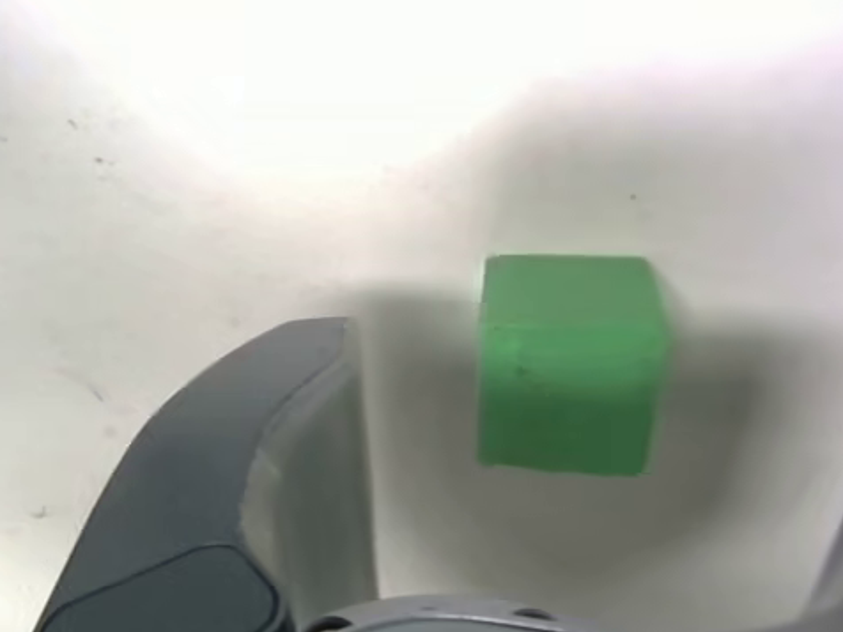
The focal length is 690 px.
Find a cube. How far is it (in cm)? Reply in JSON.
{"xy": [576, 339], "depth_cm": 14.7}
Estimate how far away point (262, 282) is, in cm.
20.1
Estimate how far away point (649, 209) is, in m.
0.168
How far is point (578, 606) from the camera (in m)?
0.245
